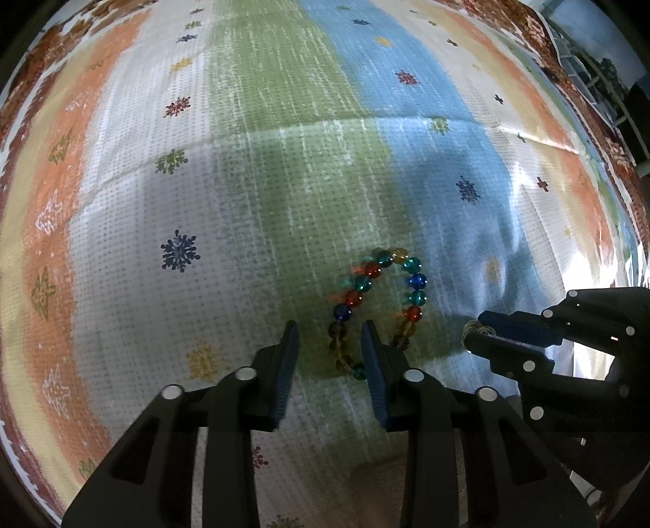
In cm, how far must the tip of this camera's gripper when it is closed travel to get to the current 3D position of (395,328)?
3.8

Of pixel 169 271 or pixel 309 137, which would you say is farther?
pixel 309 137

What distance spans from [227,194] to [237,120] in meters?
0.06

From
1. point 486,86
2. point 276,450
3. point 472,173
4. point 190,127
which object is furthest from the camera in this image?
point 486,86

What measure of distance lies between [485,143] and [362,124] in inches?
4.74

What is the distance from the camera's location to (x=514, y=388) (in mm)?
138

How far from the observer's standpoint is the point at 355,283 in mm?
133

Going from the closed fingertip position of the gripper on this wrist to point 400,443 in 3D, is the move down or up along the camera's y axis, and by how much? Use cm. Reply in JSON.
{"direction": "down", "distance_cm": 7.2}

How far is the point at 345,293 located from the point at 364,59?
0.668ft

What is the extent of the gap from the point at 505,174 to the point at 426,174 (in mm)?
95

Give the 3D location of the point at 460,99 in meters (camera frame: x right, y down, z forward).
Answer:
(0.127, -0.164, 0.177)

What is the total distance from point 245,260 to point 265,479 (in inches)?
4.98

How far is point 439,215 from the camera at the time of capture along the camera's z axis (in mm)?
149

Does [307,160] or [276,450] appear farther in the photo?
[307,160]

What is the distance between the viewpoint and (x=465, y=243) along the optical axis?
150 mm

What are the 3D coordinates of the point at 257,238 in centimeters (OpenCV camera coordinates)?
(-3.8, -1.6, 12.6)

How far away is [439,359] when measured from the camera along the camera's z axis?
5.29 inches

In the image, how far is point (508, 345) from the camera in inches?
4.27

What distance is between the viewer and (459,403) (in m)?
0.07

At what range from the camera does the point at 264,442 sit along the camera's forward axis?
0.352 ft

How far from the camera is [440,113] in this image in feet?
0.55

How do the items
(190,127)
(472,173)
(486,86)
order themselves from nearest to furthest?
(190,127) → (472,173) → (486,86)

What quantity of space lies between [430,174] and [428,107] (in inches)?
2.85

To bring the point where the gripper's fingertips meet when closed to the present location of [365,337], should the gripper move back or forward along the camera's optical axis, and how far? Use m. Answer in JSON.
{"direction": "back", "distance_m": 0.022}

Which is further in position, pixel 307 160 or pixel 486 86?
pixel 486 86

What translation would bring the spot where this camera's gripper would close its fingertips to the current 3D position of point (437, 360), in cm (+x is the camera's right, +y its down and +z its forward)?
(6.5, 2.1, 0.3)

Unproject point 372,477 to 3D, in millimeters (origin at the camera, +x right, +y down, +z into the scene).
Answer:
(27, 128, 112)
